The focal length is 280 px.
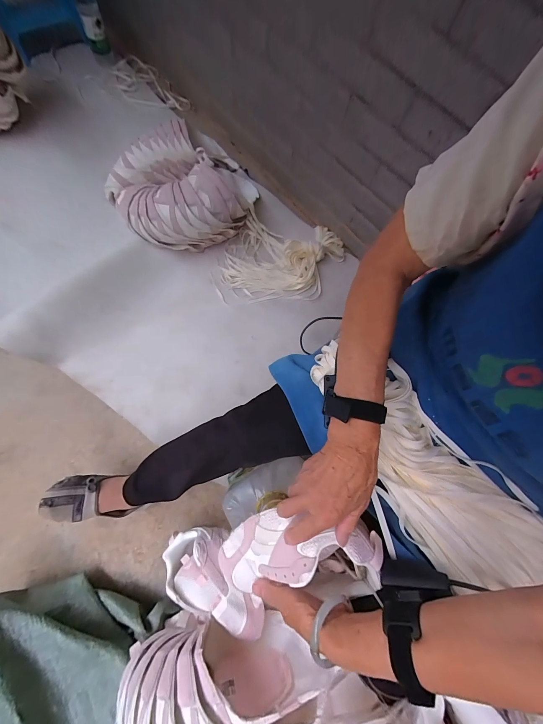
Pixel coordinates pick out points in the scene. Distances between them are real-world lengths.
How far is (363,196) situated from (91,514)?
0.94 m

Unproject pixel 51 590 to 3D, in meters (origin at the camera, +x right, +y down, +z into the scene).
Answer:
(-0.457, 0.474, 0.589)

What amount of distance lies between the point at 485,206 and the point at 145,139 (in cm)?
89.0

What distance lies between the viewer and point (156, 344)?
0.78m

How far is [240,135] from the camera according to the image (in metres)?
0.93

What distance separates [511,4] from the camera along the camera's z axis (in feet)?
1.22

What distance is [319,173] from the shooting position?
2.416 feet

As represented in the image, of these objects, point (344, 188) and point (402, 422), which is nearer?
point (402, 422)

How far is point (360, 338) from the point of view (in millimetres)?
312

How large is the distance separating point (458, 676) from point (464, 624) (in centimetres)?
3.6

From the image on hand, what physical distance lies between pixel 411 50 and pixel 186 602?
101.0 centimetres

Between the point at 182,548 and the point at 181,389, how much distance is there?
0.36m

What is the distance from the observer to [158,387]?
2.439 ft

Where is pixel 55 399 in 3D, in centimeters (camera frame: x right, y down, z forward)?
(-55.7, 9.6, 73.1)

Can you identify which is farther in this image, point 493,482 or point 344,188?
point 344,188

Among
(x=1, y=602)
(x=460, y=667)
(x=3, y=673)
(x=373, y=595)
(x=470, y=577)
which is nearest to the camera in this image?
(x=460, y=667)

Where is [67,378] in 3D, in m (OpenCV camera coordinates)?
(-0.532, 0.043, 0.737)

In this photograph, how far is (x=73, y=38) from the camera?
3.209 feet

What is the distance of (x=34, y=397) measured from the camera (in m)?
0.73

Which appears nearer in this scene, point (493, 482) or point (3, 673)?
point (493, 482)

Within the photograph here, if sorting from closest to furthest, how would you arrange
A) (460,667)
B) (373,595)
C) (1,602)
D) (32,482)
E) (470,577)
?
1. (460,667)
2. (470,577)
3. (373,595)
4. (1,602)
5. (32,482)

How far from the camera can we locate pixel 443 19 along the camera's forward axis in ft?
1.36

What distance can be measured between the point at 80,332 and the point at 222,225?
0.47m
